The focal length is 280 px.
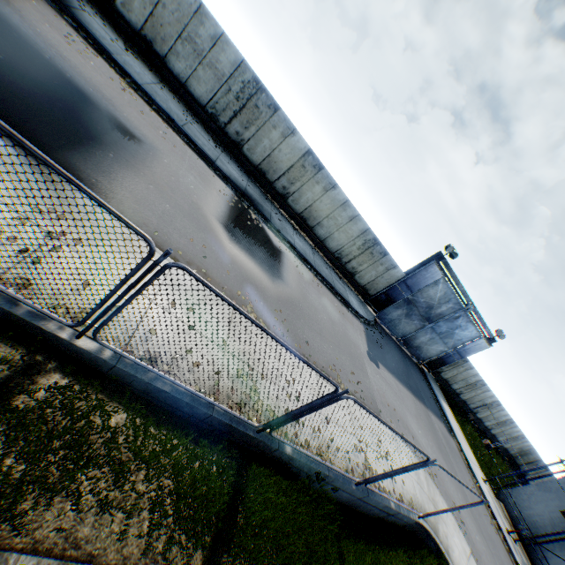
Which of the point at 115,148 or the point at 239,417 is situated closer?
the point at 239,417

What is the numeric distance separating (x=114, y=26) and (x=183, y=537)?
1745cm

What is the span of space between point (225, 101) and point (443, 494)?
20910 mm

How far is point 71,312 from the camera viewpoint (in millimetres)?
4246

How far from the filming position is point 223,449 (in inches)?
199

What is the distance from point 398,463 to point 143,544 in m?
9.62

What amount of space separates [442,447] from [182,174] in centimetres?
2009

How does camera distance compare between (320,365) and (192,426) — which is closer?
(192,426)

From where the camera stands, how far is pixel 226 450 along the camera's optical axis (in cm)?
546

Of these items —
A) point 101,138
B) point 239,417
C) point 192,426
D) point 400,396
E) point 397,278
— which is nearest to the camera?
point 192,426

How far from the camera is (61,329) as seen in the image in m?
4.01

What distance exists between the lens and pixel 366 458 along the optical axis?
28.1 feet

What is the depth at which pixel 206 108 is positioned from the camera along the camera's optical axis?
1390 centimetres

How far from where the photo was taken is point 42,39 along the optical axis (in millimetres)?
7875

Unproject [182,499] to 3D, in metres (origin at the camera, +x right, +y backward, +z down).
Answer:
(-1.46, -4.11, 3.15)

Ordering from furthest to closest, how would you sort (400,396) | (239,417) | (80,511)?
(400,396), (239,417), (80,511)

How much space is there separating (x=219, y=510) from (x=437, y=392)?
25076 mm

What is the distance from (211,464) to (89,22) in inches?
592

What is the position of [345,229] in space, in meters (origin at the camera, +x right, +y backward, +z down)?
(3.98, -17.83, -3.31)

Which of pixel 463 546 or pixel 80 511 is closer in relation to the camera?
pixel 80 511

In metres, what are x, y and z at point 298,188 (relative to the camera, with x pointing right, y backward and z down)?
(0.94, -16.27, -5.41)

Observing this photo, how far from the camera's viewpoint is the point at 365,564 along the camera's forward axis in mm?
7059

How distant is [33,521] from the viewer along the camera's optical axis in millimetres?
2967
